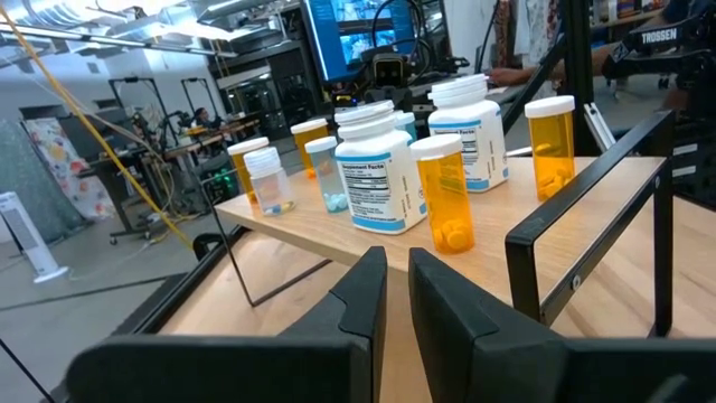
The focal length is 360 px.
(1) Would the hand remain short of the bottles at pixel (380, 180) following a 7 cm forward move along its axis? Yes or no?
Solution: Yes.
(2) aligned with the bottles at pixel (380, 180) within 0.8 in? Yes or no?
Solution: Yes.
